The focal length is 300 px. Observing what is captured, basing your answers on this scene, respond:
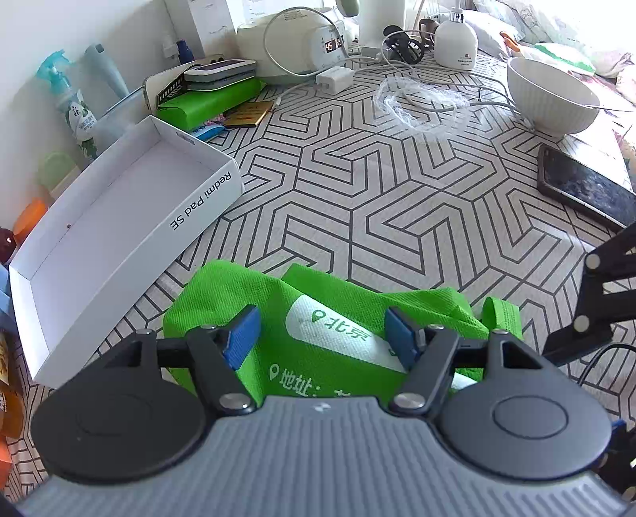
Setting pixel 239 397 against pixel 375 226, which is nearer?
pixel 239 397

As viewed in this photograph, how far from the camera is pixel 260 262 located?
0.734 feet

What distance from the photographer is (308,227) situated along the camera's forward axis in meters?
0.24

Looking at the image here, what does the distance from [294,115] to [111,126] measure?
0.24 metres

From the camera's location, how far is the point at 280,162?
11.53 inches

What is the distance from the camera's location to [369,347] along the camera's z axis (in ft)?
0.44

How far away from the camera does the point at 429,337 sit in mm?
96

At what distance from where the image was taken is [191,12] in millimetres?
298

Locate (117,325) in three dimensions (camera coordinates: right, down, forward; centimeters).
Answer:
(-17.3, 6.8, 20.3)

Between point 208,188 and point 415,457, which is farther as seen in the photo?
point 208,188

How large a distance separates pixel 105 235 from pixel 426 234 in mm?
309

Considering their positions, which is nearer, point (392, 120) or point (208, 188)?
point (208, 188)

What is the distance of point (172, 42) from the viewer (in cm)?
33.4

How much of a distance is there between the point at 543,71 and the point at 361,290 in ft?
1.35

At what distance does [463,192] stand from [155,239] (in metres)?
0.26

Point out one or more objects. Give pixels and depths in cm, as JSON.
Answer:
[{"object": "green shopping bag", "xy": [318, 314], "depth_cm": 14.2}]

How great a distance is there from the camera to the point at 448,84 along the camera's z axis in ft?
1.19

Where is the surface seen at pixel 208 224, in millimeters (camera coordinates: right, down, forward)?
(-97, -18, 244)
